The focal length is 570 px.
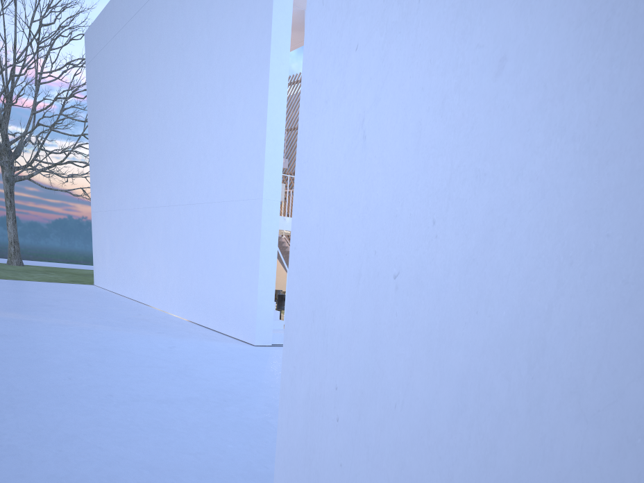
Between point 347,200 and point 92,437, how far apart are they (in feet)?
6.54

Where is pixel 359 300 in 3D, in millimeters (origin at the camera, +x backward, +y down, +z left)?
(-1098, 104, -69)

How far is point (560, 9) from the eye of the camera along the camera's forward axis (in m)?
0.82

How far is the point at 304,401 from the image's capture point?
1.23 m

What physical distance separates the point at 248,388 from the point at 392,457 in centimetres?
305

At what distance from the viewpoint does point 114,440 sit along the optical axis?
99.3 inches

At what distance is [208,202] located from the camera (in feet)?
23.5

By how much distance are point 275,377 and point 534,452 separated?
3.77 metres

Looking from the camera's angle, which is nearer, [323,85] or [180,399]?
[323,85]

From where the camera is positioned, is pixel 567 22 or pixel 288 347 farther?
pixel 288 347

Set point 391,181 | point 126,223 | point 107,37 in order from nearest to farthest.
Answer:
point 391,181 → point 126,223 → point 107,37

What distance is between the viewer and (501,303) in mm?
815

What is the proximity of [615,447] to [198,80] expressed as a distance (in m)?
7.33

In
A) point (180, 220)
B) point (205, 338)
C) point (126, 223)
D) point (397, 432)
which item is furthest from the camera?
point (126, 223)

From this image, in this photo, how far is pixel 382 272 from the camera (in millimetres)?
1051

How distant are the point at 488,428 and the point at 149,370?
12.4 ft

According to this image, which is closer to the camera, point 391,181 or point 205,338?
point 391,181

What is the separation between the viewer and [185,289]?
7.72 m

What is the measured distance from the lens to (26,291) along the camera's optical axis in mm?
9602

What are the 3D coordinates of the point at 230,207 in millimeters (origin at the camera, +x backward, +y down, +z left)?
(-6607, -315, 961)

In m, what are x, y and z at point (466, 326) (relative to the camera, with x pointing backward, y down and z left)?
(-0.86, 0.12, -0.21)

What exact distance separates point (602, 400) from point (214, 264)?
21.2 ft

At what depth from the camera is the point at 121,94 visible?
407 inches
